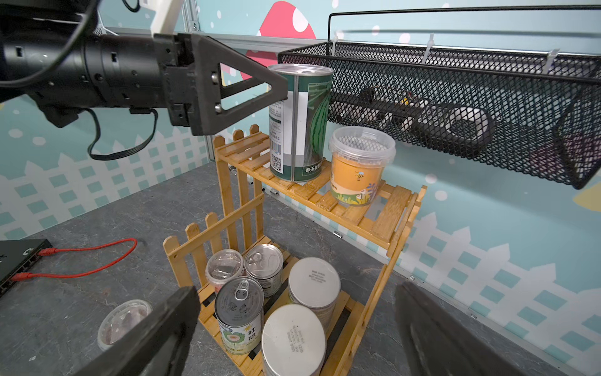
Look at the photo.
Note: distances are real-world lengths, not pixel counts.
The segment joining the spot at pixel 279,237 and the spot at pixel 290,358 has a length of 33 cm.
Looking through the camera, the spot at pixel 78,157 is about 59 cm away.
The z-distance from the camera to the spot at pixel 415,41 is 37 cm.
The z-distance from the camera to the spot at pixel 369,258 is 54 cm.
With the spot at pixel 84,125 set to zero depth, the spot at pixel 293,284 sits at -24 cm.
